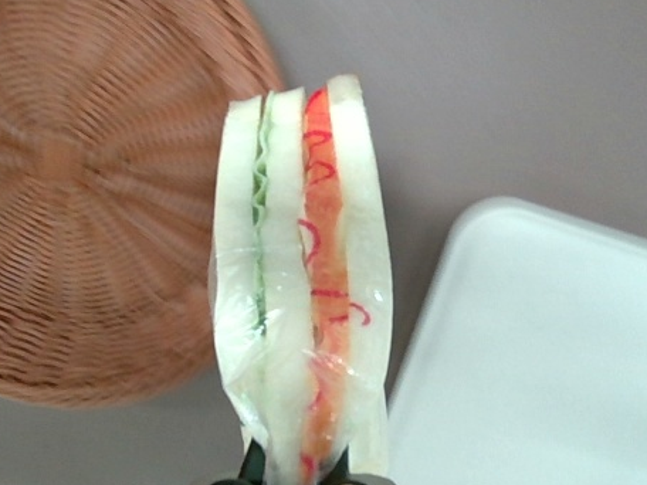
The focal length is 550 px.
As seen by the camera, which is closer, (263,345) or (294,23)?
(263,345)

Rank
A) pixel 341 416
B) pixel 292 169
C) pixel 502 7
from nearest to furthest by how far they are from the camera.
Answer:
pixel 341 416, pixel 292 169, pixel 502 7

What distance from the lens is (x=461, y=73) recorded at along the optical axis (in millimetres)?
330

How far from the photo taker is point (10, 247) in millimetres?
360

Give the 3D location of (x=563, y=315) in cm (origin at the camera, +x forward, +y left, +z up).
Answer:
(36.0, -16.1, -4.9)

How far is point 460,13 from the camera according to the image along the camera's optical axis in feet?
1.06

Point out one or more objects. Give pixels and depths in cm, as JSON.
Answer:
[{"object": "wrapped sandwich", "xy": [300, 287], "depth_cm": 14.1}]

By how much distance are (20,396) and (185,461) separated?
0.13m

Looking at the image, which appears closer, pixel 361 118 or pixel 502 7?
pixel 361 118

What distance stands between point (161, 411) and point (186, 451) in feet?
0.12

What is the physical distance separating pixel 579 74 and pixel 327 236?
0.834 feet

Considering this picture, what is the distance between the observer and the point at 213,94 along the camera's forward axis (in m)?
0.33

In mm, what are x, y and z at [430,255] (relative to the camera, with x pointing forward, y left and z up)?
(357, -70, -9)

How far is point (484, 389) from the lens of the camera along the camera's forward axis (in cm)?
37.6

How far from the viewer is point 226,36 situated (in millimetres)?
286

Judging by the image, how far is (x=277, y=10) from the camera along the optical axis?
0.33 metres

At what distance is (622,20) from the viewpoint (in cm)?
31.7

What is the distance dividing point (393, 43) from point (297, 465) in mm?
269
